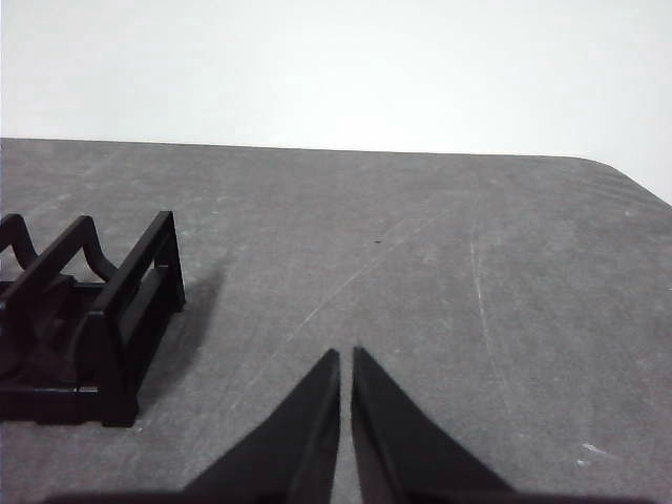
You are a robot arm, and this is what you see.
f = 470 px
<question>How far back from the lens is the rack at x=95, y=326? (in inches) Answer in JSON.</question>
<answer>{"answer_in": 9.0}</answer>
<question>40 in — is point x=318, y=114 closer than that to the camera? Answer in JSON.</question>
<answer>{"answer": true}</answer>
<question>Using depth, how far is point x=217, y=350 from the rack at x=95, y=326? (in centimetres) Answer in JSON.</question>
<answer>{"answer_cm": 10.3}</answer>
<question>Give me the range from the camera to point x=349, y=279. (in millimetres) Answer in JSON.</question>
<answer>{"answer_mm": 404}</answer>
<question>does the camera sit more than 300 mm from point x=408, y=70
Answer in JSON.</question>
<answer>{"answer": true}</answer>
